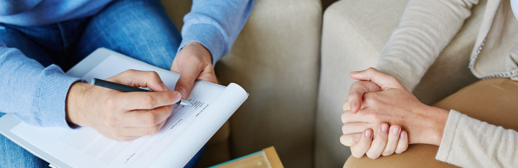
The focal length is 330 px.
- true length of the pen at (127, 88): 133 mm.
